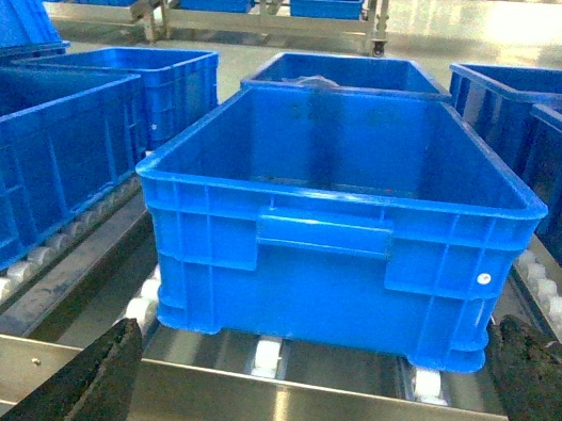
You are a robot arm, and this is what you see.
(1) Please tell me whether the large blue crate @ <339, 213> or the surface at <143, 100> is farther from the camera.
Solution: The surface at <143, 100>.
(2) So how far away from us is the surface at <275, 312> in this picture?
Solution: Approx. 38.8 cm.
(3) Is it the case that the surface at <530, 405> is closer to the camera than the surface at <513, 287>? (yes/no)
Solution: Yes.
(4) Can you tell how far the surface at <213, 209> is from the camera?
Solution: Approx. 34.6 cm.
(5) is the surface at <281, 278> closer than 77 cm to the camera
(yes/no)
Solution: Yes.
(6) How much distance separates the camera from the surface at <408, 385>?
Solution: Approx. 38.6 cm.
